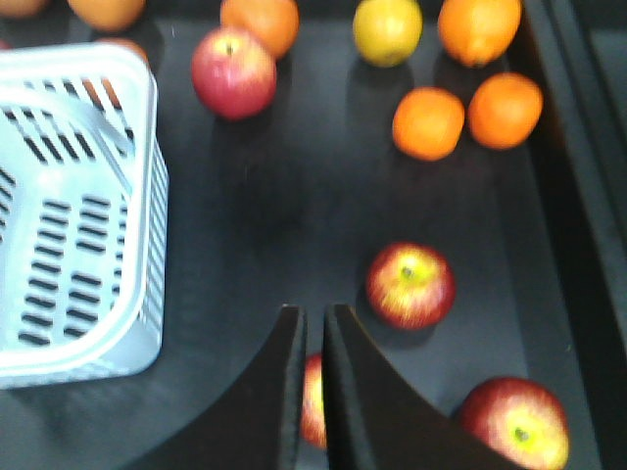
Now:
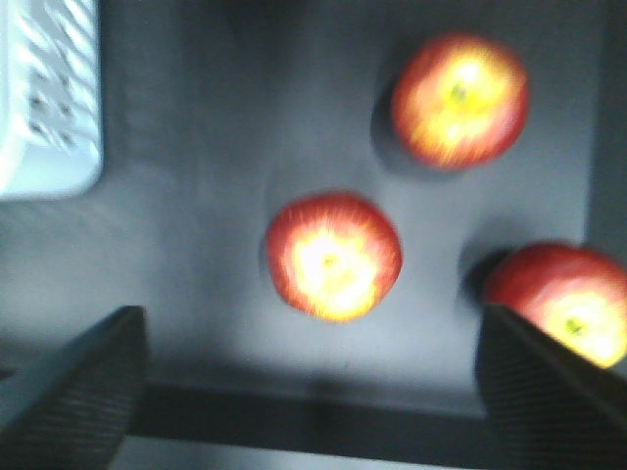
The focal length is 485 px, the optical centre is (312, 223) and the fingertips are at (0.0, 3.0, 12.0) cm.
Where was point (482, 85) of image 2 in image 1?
[420, 267]
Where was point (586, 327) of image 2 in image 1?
[530, 432]
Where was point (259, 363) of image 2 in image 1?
out of view
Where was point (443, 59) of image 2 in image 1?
[393, 255]
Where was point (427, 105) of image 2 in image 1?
[388, 281]
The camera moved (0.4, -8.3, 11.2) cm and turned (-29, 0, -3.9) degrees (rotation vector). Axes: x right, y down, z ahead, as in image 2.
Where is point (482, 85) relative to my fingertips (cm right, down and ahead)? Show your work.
In image 1: (420, 267)
Lens distortion: small
With the camera's turn undone = (420, 267) rotated by (29, 0, 3.9) degrees = (435, 18)
Parallax in y = 18 - 85 = -67 px
Pixels from centre = 18 - 223 = -205 px
Depth = (focal length * move down - pixels from centre * move ahead) / parallax = (485 * (-8.3) - (-205) * 11.2) / (-67) = (-4025.5 - (-2296)) / (-67) = -1729.5 / (-67) = 25.8 cm
Right of the camera = (x - centre x) * depth / focal length = (482 - 312) * 25.8 / 485 = 9.0 cm
Down from the camera = (y - centre y) * depth / focal length = (85 - 223) * 25.8 / 485 = -7.3 cm
Offset = (right, down, depth) - fingertips = (9.0, -7.3, 25.8) - (0.0, 3.0, 12.0) = (9.0, -10.3, 13.8) cm
Would closing now pinch that exact spot? no
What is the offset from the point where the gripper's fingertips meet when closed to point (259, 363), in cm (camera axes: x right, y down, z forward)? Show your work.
In image 1: out of view, so can't triangulate
Depth: about 32.9 cm
Right of the camera = (x - centre x) * depth / focal length = (259 - 312) * 32.9 / 485 = -3.6 cm
Down from the camera = (y - centre y) * depth / focal length = (363 - 223) * 32.9 / 485 = 9.5 cm
Offset = (right, down, depth) - fingertips = (-3.6, 9.5, 32.9) - (0.0, 3.0, 12.0) = (-3.6, 6.5, 20.9) cm
Would closing now pinch that exact spot? no
